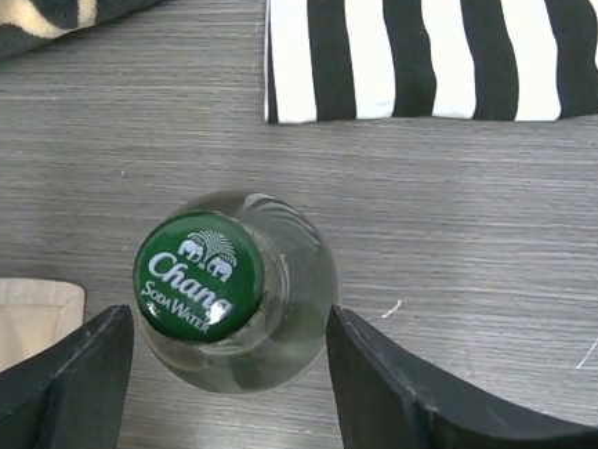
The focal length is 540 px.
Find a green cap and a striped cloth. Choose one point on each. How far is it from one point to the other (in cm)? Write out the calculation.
Green cap: pixel (198, 272), depth ≈ 11.9 cm
Striped cloth: pixel (403, 17), depth ≈ 26.6 cm
Offset across the image ≈ 15.2 cm
Depth offset = 26.6 - 11.9 = 14.7 cm
Distance = √(offset across the image² + depth offset²) = √(15.2² + 14.7²) = 21.1 cm
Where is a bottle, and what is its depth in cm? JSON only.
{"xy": [235, 276], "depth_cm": 12.0}
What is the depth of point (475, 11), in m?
0.262
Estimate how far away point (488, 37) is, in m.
0.258
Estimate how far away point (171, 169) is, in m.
0.284
